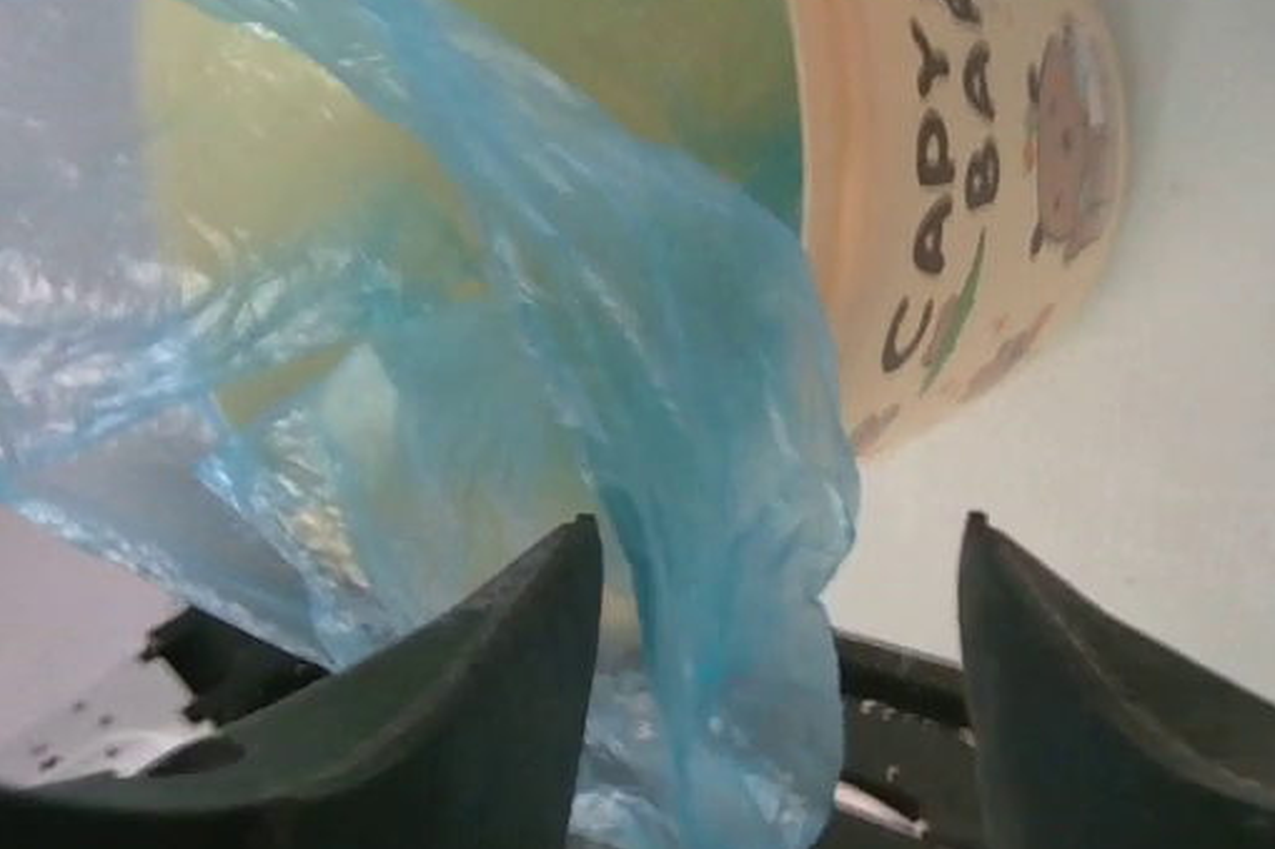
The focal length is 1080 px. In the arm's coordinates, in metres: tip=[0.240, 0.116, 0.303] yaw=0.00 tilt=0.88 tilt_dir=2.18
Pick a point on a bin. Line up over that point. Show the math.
Bin: at (968, 146)
Where the gripper would land: (1250, 331)
Offset right in the picture ≈ -0.030 m
Offset up in the picture ≈ 0.059 m
Picture right, in the arm's axes = (cos(yaw), sin(yaw)) = (cos(0.00), sin(0.00)) = (1.000, 0.000)
Picture up, in the arm's axes = (-sin(yaw), cos(yaw)) = (0.000, 1.000)
Move = offset right × picture right + offset up × picture up = -0.030 × (1.000, 0.000) + 0.059 × (0.000, 1.000) = (-0.030, 0.059) m
New position = tip + move = (0.240, 0.116) + (-0.030, 0.059) = (0.210, 0.175) m
Length of the move = √((-0.030)² + 0.059²) = 0.066 m
Lined up before the move (within 0.02 m)? 0.066 ≥ 0.02, so no
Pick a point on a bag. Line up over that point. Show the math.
Bag: at (647, 324)
Where the gripper would land: (1250, 331)
Offset right in the picture ≈ -0.014 m
Offset up in the picture ≈ 0.031 m
Picture right, in the arm's axes = (cos(yaw), sin(yaw)) = (cos(0.00), sin(0.00)) = (1.000, 0.000)
Picture up, in the arm's axes = (-sin(yaw), cos(yaw)) = (0.000, 1.000)
Move = offset right × picture right + offset up × picture up = -0.014 × (1.000, 0.000) + 0.031 × (0.000, 1.000) = (-0.014, 0.031) m
New position = tip + move = (0.240, 0.116) + (-0.014, 0.031) = (0.226, 0.147) m
Length of the move = √((-0.014)² + 0.031²) = 0.034 m
Lined up before the move (within 0.02 m)? 0.034 ≥ 0.02, so no
